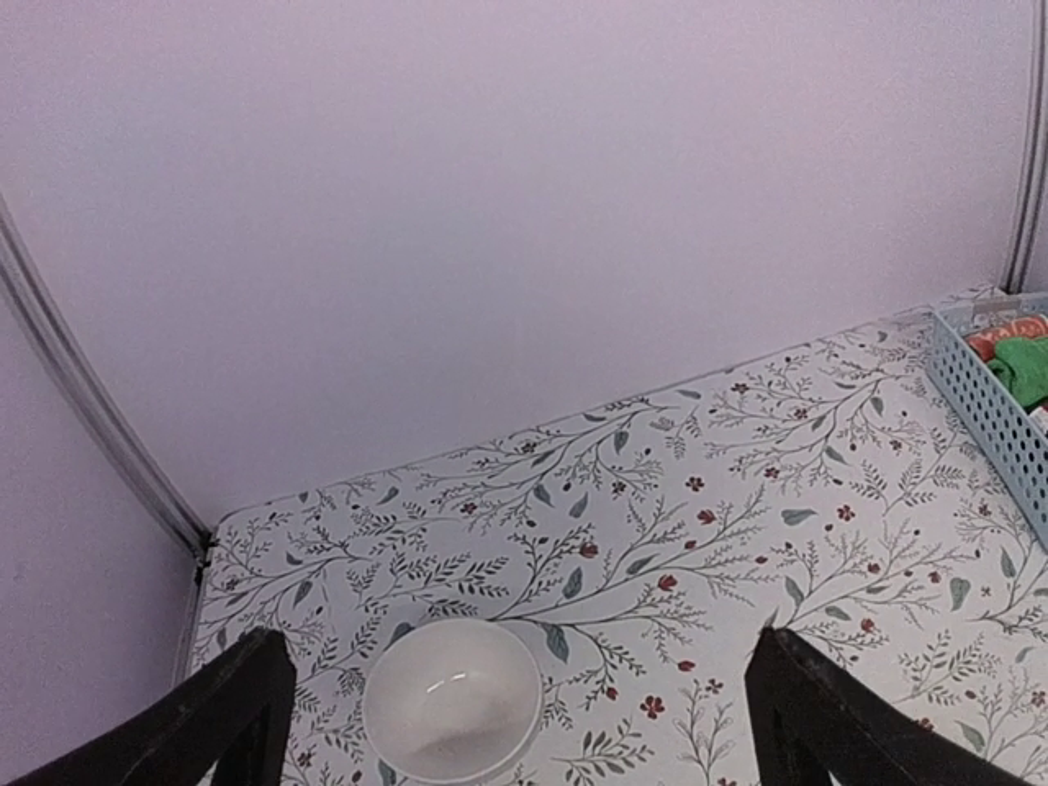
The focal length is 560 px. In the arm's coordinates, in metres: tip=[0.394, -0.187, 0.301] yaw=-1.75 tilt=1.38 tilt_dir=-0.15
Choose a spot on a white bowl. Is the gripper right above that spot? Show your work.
White bowl: pixel (451, 700)
Spot straight below the gripper: below the image
Offset right in the image ≈ -0.098 m
Offset up in the image ≈ 0.103 m
Image right, in the arm's axes = (cos(yaw), sin(yaw)) = (cos(-1.75), sin(-1.75)) = (-0.178, -0.984)
Image up, in the arm's axes = (-sin(yaw), cos(yaw)) = (0.984, -0.178)
Move = offset right · image right + offset up · image up = -0.098 · (-0.178, -0.984) + 0.103 · (0.984, -0.178) = (0.119, 0.078) m
New position = tip + move = (0.394, -0.187) + (0.119, 0.078) = (0.513, -0.109) m
Length of the move = √(0.119² + 0.078²) = 0.142 m
Lined up (within 0.02 m)? 0.142 ≥ 0.02, so no
